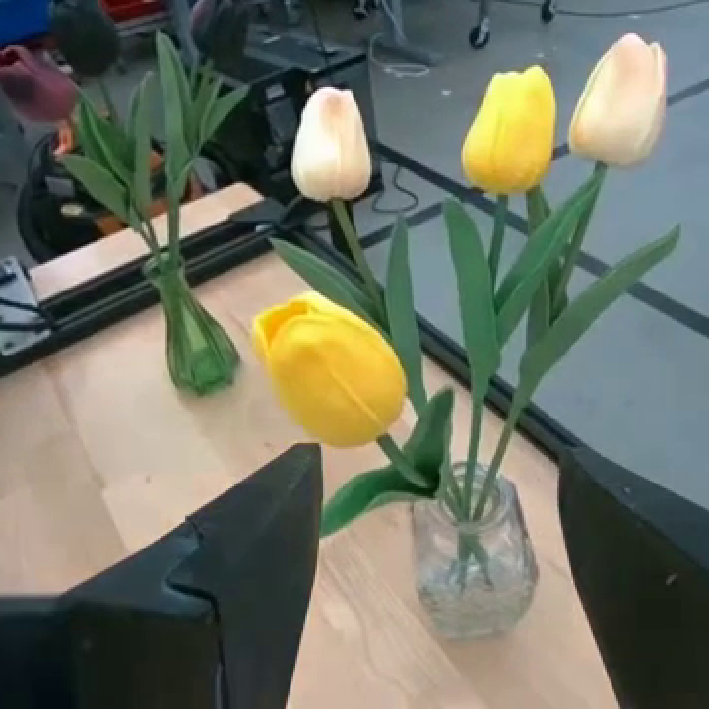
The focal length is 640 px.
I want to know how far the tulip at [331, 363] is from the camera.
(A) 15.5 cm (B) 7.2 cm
(A) 15.5 cm
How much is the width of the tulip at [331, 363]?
2.9 cm.
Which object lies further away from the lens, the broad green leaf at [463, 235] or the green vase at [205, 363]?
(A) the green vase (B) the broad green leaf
(A) the green vase
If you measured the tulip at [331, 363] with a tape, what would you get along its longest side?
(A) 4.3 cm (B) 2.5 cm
(A) 4.3 cm
